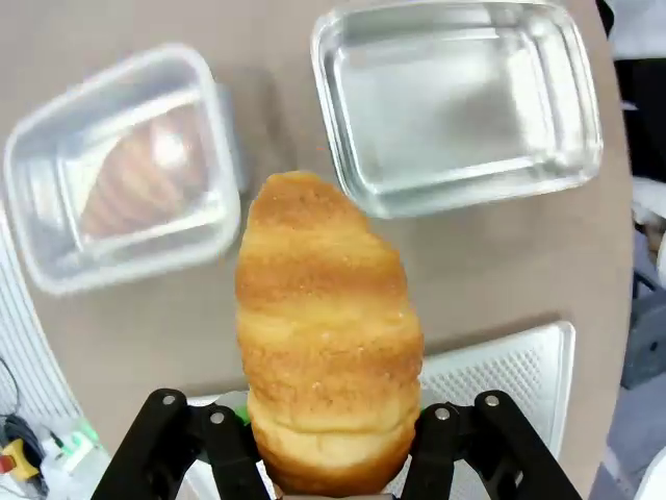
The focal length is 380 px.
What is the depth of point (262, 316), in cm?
8.9
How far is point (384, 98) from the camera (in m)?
0.25
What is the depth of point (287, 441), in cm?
8.3
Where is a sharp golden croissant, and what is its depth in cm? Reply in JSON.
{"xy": [327, 345], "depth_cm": 8.4}
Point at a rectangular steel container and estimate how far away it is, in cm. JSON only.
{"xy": [457, 98], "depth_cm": 25.0}
